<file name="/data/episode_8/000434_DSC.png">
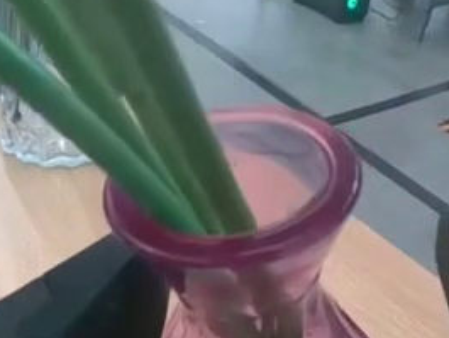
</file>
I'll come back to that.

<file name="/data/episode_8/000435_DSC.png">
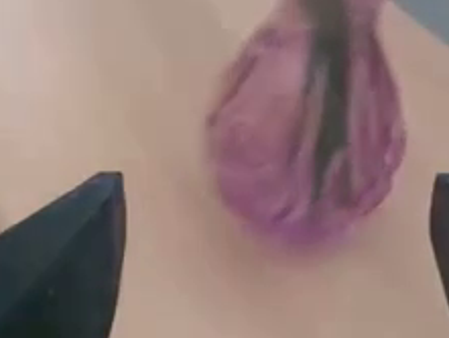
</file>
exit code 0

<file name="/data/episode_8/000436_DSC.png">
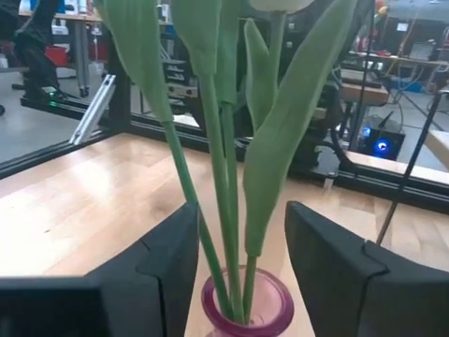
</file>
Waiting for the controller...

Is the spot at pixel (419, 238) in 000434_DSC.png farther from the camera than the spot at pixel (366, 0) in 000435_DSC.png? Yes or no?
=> Yes
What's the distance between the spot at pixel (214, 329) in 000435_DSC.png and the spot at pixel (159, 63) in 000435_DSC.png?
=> 0.11 m
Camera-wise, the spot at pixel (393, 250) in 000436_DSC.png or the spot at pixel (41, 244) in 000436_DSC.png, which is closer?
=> The spot at pixel (41, 244) in 000436_DSC.png
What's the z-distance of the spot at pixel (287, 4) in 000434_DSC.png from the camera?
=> 3.53 m
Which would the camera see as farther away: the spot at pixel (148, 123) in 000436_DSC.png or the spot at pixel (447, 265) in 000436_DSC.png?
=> The spot at pixel (148, 123) in 000436_DSC.png
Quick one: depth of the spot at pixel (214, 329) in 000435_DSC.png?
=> 0.20 m
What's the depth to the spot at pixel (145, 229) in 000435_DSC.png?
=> 0.22 m
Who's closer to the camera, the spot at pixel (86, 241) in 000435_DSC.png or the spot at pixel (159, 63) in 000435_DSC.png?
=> The spot at pixel (86, 241) in 000435_DSC.png
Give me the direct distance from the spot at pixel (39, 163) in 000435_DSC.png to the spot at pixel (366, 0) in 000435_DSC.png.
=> 0.13 m
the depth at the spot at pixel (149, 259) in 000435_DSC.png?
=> 0.22 m
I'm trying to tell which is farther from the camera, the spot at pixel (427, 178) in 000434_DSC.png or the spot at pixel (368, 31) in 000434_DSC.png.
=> The spot at pixel (368, 31) in 000434_DSC.png
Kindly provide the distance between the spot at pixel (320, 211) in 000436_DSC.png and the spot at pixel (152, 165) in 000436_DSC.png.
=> 0.26 m
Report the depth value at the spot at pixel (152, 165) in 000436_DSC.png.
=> 0.48 m
